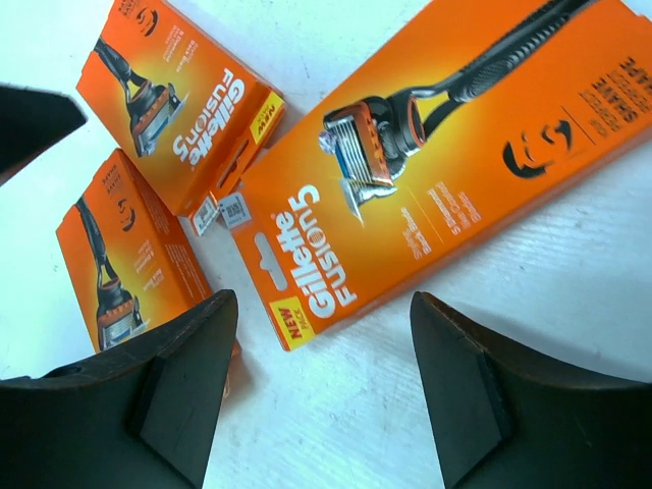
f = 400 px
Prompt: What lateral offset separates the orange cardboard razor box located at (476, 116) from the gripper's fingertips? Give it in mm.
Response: right: 65

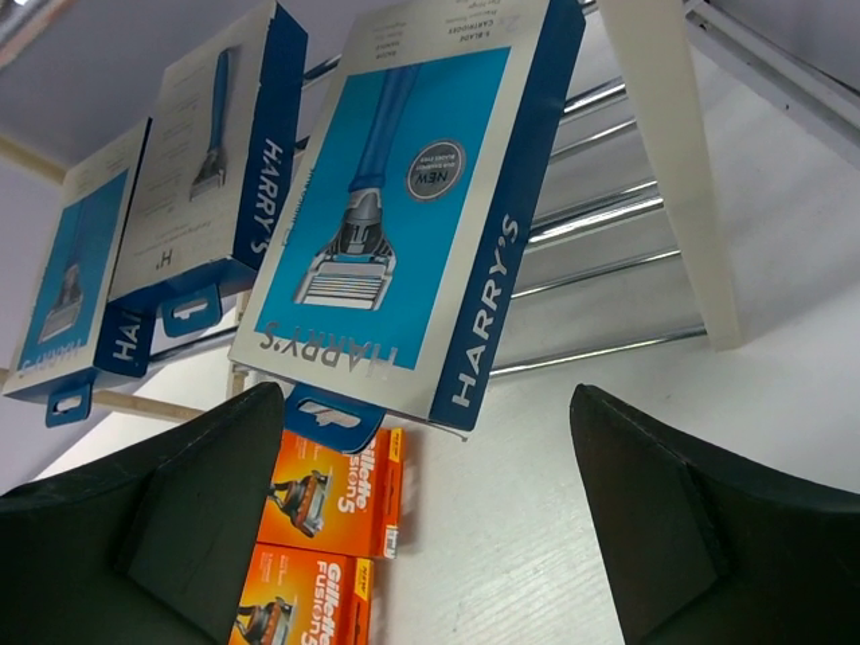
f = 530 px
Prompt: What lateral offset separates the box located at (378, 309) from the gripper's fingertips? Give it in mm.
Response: left: 16

